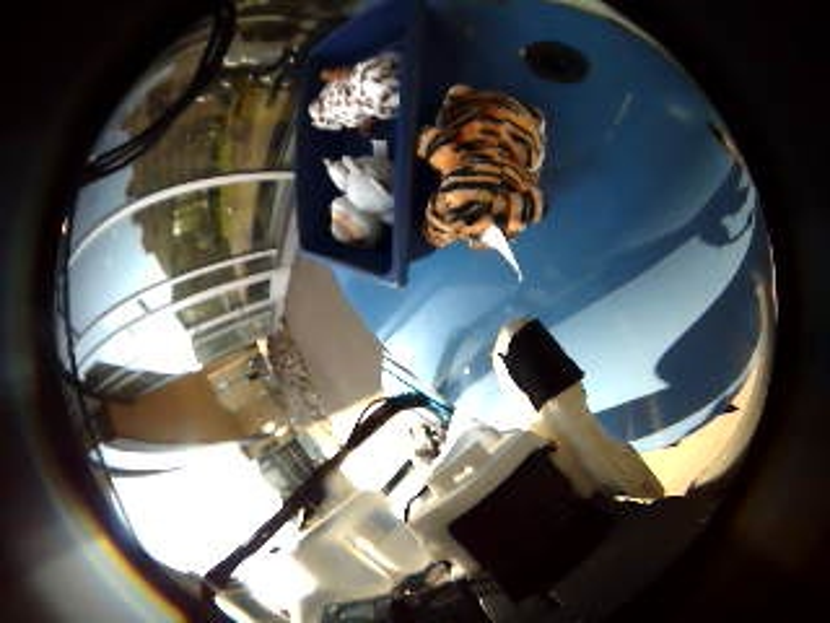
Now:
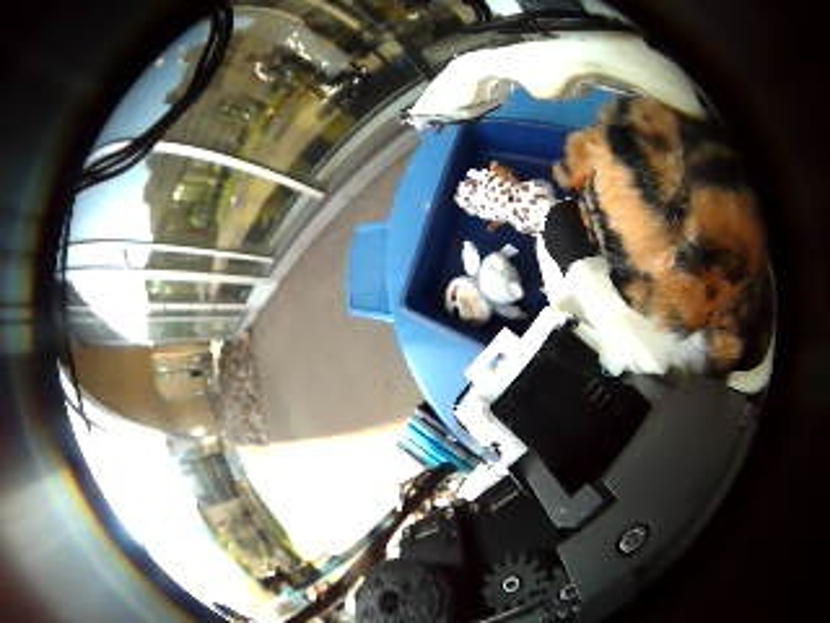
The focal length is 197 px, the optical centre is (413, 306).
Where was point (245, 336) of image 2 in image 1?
[281, 326]
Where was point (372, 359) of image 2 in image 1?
hidden
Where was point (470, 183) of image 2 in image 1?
[316, 101]
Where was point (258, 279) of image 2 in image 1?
[271, 271]
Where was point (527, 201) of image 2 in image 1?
[359, 82]
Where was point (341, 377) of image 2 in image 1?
[365, 338]
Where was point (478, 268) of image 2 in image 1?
[345, 184]
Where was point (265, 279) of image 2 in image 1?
[277, 269]
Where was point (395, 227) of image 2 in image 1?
hidden
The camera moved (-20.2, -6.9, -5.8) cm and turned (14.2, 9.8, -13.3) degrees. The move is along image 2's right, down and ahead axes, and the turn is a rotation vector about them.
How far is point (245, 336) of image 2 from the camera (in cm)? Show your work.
Same point in image 1: (281, 326)
Lens distortion: too large to triangulate
Estimated depth ≈ 332.7 cm
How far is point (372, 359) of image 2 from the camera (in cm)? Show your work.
Same point in image 1: hidden, so can't triangulate
Estimated depth ≈ 151.8 cm
